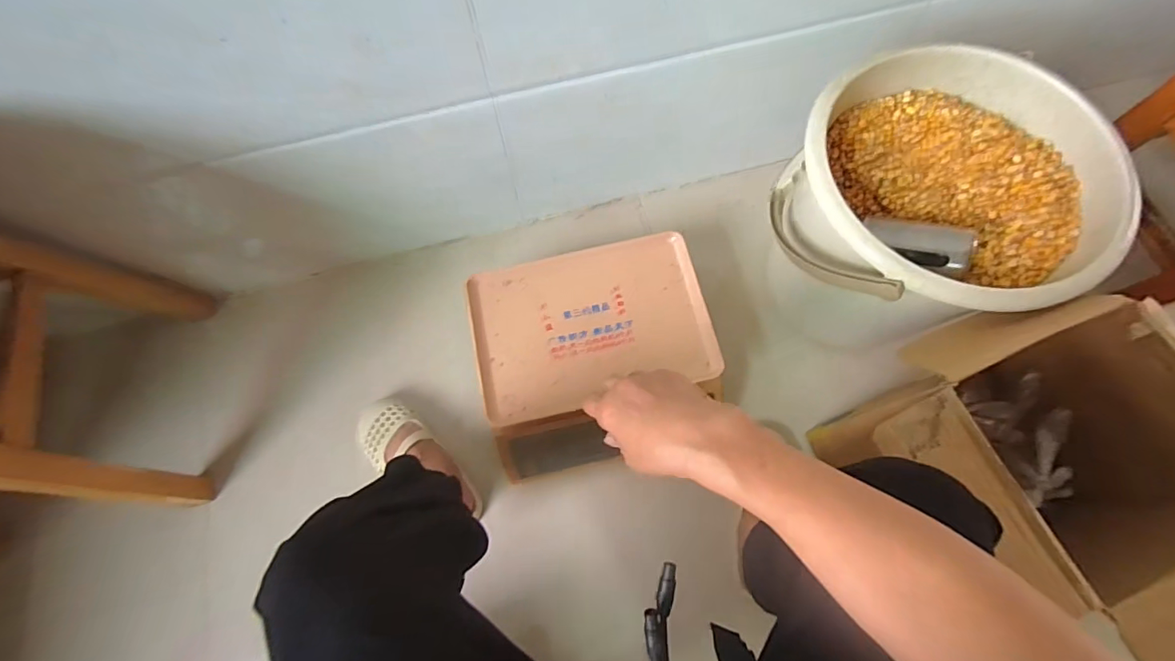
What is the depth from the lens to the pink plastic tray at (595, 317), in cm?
70.8
